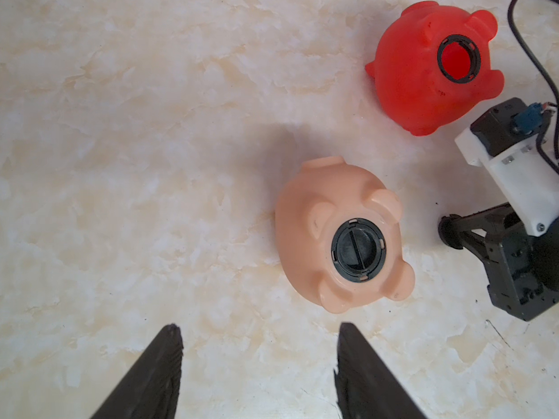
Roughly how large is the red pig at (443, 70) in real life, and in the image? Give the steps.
Physical span: about 11.4 cm
Edge pixels: (408, 7), (466, 112)
Apparent span = sqrt((466 - 408)^2 + (112 - 7)^2) = 120 px
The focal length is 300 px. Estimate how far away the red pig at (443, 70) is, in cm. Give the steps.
Depth = focal length * physical span / apparent span = 300 * 11.4 / 120 = 28.5 cm
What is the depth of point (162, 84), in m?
0.35
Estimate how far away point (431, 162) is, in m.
0.35
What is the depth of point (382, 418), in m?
0.06
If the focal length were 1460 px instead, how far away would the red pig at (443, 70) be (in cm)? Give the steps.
Depth = focal length * physical span / apparent span = 1460 * 11.4 / 120 = 138.7 cm
